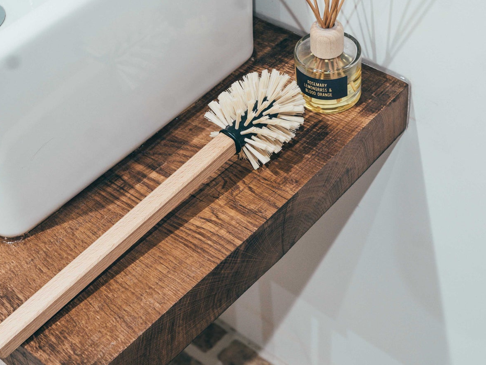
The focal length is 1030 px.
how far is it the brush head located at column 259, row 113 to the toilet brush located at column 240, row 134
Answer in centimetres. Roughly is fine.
3 centimetres
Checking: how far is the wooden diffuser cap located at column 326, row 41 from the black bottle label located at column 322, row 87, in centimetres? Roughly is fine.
5 centimetres
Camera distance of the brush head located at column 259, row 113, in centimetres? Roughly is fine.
98 centimetres
